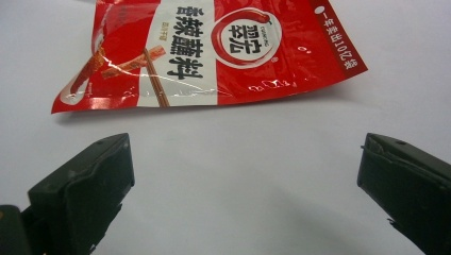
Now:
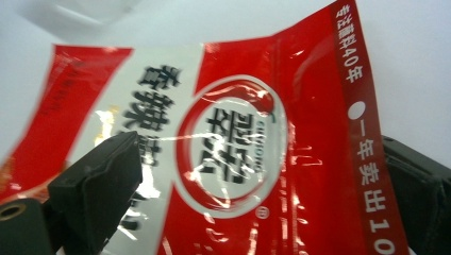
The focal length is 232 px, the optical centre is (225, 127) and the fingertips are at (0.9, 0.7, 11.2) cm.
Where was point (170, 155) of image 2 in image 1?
[209, 47]
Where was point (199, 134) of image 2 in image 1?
[225, 37]
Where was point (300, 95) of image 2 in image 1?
[284, 10]
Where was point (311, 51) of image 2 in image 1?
out of view
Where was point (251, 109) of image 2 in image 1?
[255, 23]
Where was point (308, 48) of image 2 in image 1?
out of view
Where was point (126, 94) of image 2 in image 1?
[171, 18]
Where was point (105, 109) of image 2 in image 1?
[160, 25]
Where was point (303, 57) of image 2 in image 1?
out of view
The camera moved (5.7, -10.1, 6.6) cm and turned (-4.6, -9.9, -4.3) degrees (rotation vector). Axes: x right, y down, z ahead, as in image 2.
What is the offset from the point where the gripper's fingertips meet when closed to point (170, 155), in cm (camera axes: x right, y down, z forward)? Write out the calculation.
In image 1: (209, 47)
Lens distortion: small
Corrected for the turn = (209, 47) rotated by (4.6, 9.9, 4.3) degrees = (256, 26)
Parallax in y = 26 - 155 = -129 px
Pixels from centre = 26 - 127 = -101 px
Depth = (focal length * move down - pixels from centre * move ahead) / parallax = (232 * (-10.1) - (-101) * 6.6) / (-129) = (-2343.2 - (-666.6)) / (-129) = -1676.6 / (-129) = 13.0 cm
Right of the camera = (x - centre x) * depth / focal length = (170 - 225) * 13.0 / 232 = -3.1 cm
Down from the camera = (y - centre y) * depth / focal length = (155 - 127) * 13.0 / 232 = 1.6 cm
From the fingertips = (right, down, depth) - fingertips = (-3.1, 1.6, 13.0) - (0.9, 0.7, 11.2) = (-4.0, 0.9, 1.8) cm
If I closed now, would that point be between the fingertips? maybe
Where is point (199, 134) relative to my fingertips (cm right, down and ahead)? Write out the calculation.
In image 1: (225, 37)
Lens distortion: small
Corrected for the turn = (225, 37) rotated by (4.6, 9.9, 4.3) degrees = (274, 15)
Parallax in y = 15 - 134 = -119 px
Pixels from centre = 15 - 127 = -112 px
Depth = (focal length * move down - pixels from centre * move ahead) / parallax = (232 * (-10.1) - (-112) * 6.6) / (-119) = (-2343.2 - (-739.2)) / (-119) = -1604 / (-119) = 13.5 cm
Right of the camera = (x - centre x) * depth / focal length = (199 - 225) * 13.5 / 232 = -1.5 cm
Down from the camera = (y - centre y) * depth / focal length = (134 - 127) * 13.5 / 232 = 0.4 cm
From the fingertips = (right, down, depth) - fingertips = (-1.5, 0.4, 13.5) - (0.9, 0.7, 11.2) = (-2.4, -0.3, 2.3) cm
If I closed now, would that point be between the fingertips? no
